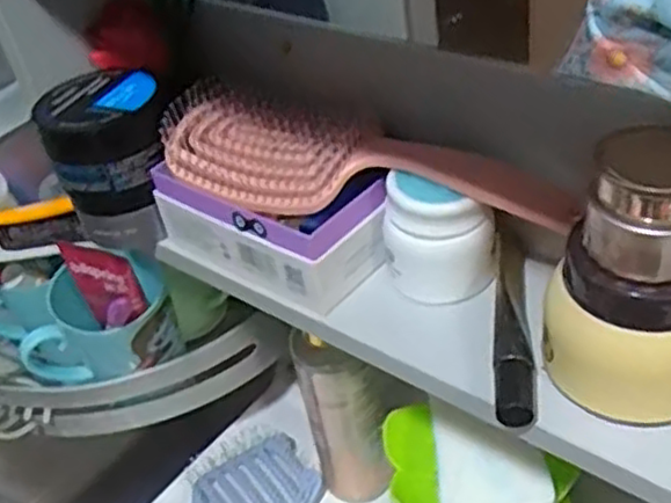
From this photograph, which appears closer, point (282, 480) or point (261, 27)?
point (261, 27)

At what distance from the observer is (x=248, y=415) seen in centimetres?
69.9

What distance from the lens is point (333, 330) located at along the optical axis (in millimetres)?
413

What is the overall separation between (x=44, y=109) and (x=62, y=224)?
0.162 m

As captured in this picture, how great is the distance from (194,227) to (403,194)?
0.428 ft

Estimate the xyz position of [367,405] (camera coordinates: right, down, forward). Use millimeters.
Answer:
(23, 107, 557)

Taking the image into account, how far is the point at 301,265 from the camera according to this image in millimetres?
398

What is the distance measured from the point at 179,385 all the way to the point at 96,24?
274 mm

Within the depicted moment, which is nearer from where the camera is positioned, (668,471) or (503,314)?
(668,471)

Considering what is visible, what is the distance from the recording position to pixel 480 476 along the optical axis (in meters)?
0.443

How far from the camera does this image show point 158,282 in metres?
0.556

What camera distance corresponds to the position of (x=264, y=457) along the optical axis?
66.5 cm

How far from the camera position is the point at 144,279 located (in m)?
0.546

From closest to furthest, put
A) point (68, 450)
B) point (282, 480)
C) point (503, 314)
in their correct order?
1. point (503, 314)
2. point (282, 480)
3. point (68, 450)

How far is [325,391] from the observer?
544mm

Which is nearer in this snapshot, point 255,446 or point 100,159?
point 100,159

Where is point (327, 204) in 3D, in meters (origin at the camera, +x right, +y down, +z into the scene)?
(-0.004, -0.023, 0.401)

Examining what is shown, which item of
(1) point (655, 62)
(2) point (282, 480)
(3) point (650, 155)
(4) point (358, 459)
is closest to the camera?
(3) point (650, 155)

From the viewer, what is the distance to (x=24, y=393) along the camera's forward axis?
59.9 cm

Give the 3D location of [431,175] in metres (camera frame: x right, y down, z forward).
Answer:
(0.047, -0.037, 0.392)

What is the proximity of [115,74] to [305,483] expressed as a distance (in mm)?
350

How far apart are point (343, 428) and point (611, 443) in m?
0.264

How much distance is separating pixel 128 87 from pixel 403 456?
0.273 meters
